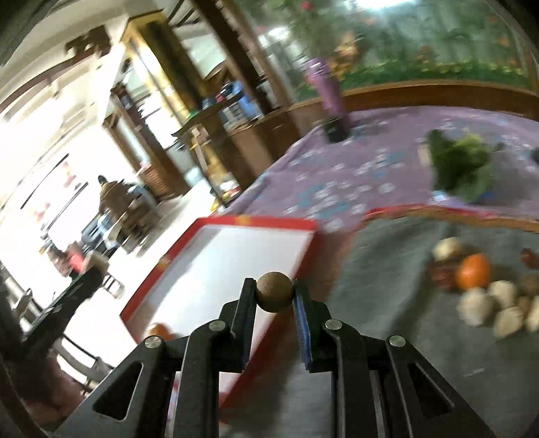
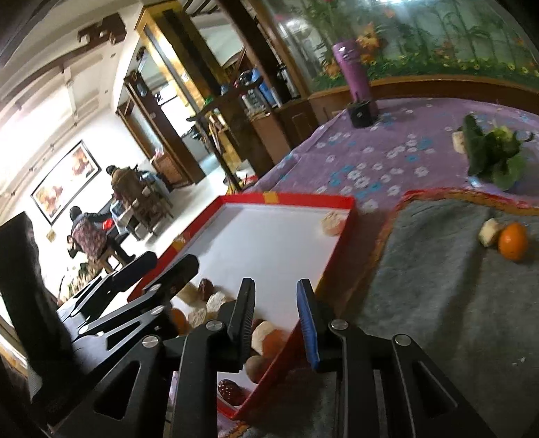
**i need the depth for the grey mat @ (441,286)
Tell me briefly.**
13.1 cm from the camera.

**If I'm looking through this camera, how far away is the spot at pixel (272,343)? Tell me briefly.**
15.3 cm from the camera.

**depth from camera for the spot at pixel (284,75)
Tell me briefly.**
Looks like 137.8 cm.

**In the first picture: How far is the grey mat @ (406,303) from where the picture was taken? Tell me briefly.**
Maybe 15.1 cm.

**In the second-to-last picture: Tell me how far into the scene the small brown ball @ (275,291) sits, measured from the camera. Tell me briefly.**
Its depth is about 10.7 cm.

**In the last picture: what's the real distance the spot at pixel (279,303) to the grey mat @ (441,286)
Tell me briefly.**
They're about 15.6 cm apart.

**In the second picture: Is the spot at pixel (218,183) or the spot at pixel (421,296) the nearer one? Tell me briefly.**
It looks like the spot at pixel (421,296) is nearer.

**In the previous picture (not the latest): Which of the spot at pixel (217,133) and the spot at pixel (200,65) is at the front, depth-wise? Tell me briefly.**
The spot at pixel (217,133), by the look of it.

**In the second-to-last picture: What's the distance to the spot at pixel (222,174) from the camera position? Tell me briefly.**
Roughly 233.5 cm from the viewpoint.

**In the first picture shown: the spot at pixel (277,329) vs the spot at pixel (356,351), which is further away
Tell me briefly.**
I think the spot at pixel (277,329).

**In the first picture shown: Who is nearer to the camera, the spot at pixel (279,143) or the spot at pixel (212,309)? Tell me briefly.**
The spot at pixel (212,309), by the look of it.

